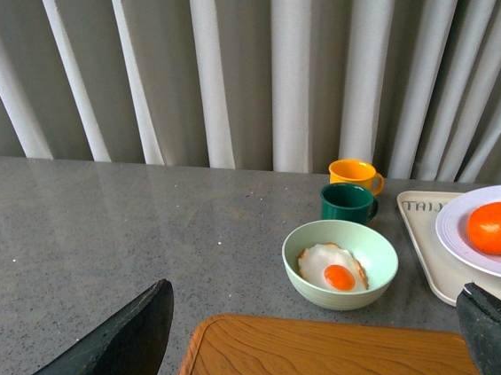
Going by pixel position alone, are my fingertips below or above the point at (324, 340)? above
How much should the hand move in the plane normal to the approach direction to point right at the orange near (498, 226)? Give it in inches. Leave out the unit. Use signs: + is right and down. (10.7, 6.6)
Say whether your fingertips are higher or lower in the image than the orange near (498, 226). lower
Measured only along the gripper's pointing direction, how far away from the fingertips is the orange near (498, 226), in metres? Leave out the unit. 0.309
